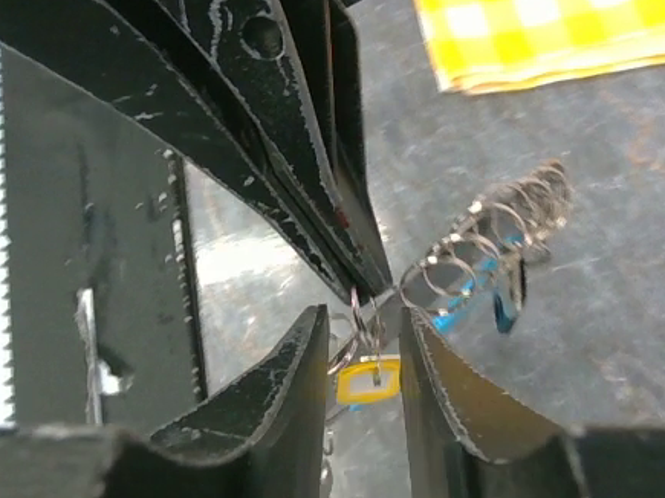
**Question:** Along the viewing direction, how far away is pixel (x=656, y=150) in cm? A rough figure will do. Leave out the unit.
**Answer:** 38

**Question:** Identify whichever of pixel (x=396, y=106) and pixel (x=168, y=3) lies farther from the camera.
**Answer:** pixel (x=396, y=106)

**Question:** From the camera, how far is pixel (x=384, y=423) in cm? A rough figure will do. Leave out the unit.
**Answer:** 36

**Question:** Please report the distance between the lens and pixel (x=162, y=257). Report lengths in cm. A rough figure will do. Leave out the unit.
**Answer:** 39

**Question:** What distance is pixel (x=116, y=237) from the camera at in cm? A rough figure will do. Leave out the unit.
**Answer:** 40

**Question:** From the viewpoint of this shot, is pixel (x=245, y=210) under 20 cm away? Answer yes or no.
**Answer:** No

